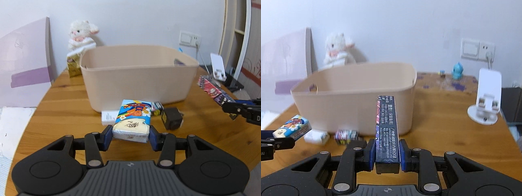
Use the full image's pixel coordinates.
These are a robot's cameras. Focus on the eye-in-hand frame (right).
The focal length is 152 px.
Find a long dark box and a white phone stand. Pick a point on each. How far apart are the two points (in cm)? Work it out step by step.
Long dark box: pixel (387, 126), depth ≈ 13.5 cm
White phone stand: pixel (486, 99), depth ≈ 30.7 cm
Difference across the image ≈ 23.9 cm
Depth difference = 30.7 − 13.5 = 17.2 cm
Total distance = √(difference across the image² + depth difference²) = √(23.9² + 17.2²) = 29.4 cm
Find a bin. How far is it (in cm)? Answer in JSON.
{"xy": [356, 105], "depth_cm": 27.4}
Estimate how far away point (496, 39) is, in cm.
50.0
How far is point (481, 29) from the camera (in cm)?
50.4
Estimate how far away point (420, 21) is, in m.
0.564
